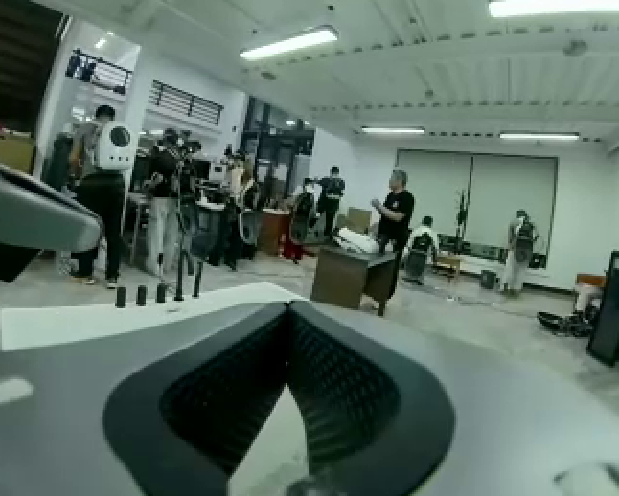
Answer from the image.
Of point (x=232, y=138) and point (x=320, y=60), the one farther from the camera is point (x=232, y=138).
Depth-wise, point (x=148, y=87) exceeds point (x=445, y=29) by 0.70 m.
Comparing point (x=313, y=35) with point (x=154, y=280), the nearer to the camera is point (x=313, y=35).
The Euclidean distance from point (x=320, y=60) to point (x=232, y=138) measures 2.68 m.
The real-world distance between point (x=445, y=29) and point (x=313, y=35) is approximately 1.25 m.
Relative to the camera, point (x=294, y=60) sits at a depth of 3.09 m.
